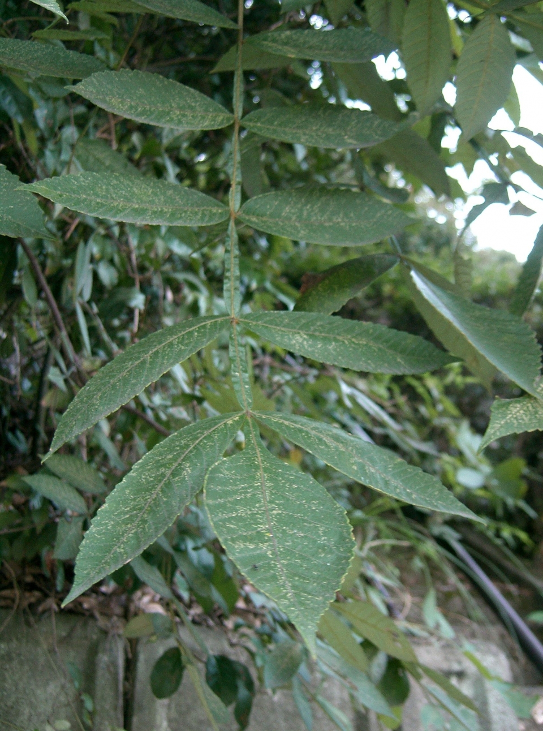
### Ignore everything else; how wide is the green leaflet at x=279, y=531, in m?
0.045 m

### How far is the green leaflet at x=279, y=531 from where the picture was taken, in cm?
31.1 cm

